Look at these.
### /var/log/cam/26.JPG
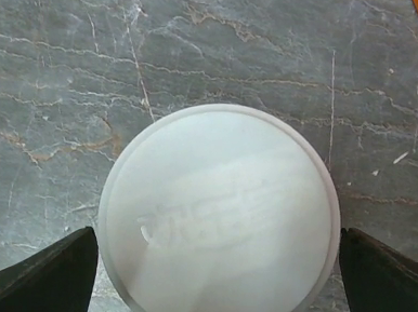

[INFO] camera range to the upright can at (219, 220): 11.2 cm
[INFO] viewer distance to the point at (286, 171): 11.2 cm
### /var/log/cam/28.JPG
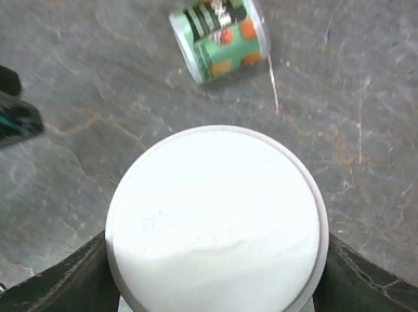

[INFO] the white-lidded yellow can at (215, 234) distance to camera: 11.6 cm
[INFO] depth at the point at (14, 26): 44.2 cm
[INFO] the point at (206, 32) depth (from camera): 35.7 cm
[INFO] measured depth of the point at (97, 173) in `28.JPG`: 39.8 cm
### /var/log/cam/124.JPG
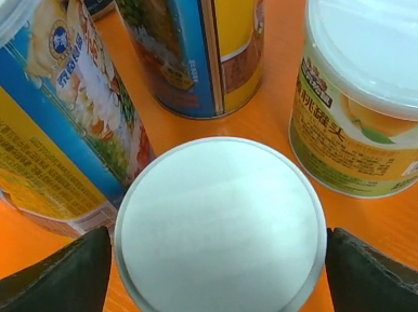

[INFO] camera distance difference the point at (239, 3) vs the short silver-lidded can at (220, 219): 3.6 cm
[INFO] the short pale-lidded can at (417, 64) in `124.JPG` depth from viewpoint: 13.1 cm
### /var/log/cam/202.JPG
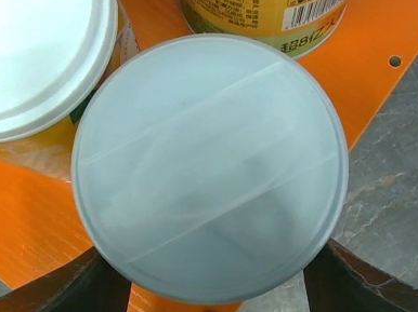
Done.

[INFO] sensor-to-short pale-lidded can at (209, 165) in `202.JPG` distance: 10.1 cm
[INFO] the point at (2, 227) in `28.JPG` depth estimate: 39.1 cm
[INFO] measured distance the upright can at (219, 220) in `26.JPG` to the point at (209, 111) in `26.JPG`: 3.0 cm
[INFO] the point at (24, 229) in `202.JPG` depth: 17.3 cm
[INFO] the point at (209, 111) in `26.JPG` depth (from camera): 11.8 cm
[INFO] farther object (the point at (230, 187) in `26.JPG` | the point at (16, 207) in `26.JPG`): the point at (16, 207) in `26.JPG`
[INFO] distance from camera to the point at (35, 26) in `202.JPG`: 11.0 cm
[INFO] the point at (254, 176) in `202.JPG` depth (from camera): 10.0 cm
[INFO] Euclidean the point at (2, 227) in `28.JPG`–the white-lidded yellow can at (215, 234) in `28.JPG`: 33.8 cm
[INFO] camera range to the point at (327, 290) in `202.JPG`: 11.4 cm
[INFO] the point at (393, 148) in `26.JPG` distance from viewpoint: 18.6 cm
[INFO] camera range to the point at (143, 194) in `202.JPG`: 10.1 cm
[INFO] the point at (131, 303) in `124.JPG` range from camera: 19.1 cm
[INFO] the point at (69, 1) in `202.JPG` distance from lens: 11.0 cm
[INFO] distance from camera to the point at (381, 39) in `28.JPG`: 41.3 cm
